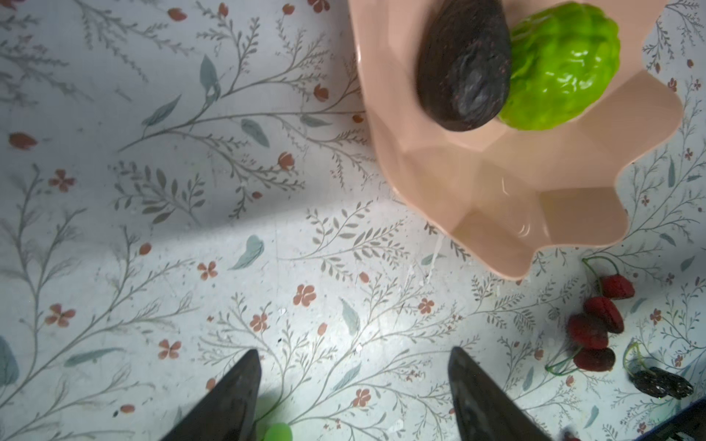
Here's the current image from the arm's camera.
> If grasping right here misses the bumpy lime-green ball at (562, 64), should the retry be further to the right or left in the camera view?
Right
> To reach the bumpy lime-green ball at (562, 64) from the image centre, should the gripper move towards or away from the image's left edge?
Away from
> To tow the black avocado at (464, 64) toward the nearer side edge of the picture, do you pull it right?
Yes
